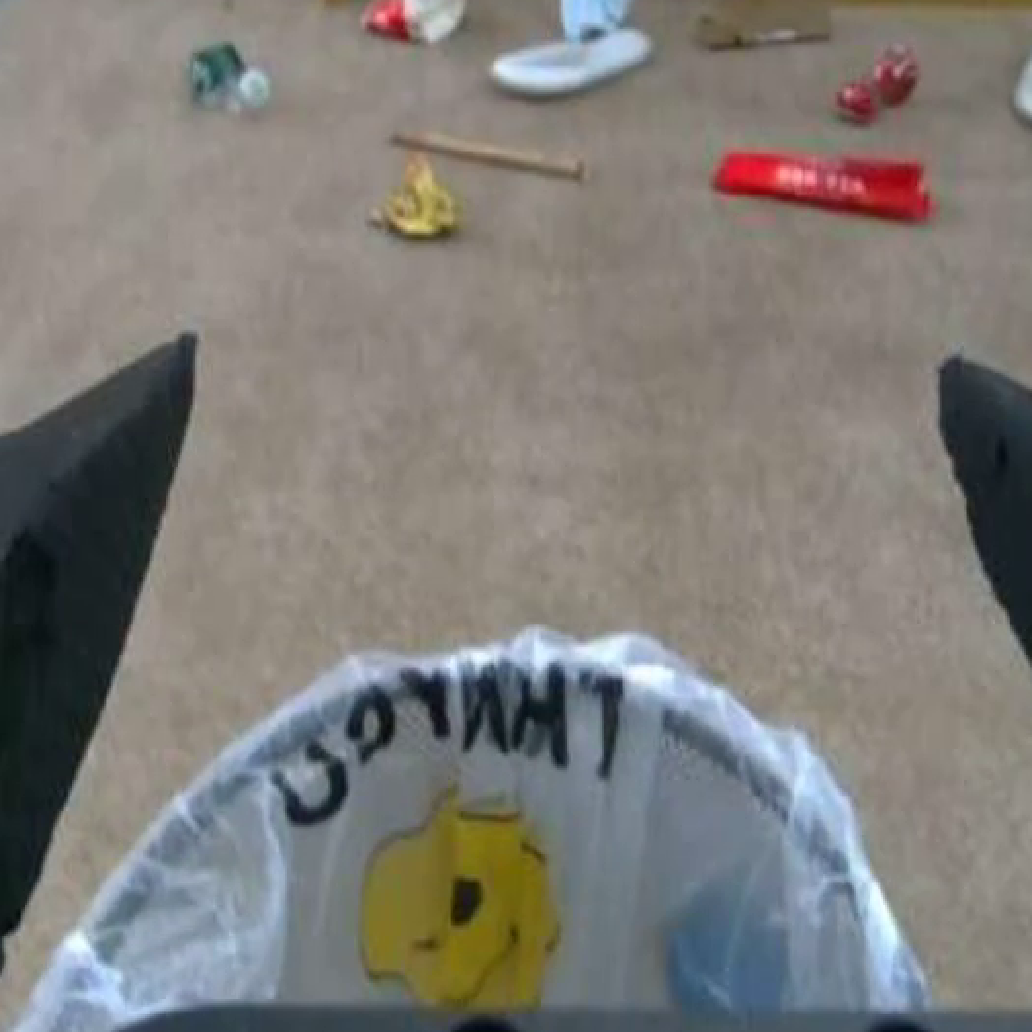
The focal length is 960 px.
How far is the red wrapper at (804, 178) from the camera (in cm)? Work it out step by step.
True size ≈ 22.7 cm
Edges: (719, 168), (929, 194)
Size in the image = sqrt((929 - 719)^2 + (194 - 168)^2) = 212 px
Depth = focal length * true size / size in the image = 960 * 22.7 / 212 = 102.8 cm
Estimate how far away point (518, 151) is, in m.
1.175
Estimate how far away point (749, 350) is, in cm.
89.5
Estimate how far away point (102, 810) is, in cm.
58.5
